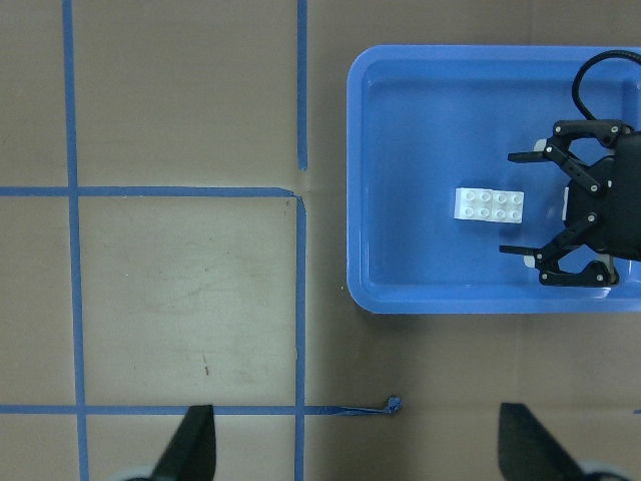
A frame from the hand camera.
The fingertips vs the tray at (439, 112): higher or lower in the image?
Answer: lower
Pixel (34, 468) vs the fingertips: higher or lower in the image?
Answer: lower
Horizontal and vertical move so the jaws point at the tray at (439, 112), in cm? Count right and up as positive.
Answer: (10.7, 15.5)
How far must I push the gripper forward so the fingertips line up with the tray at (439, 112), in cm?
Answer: 34.8
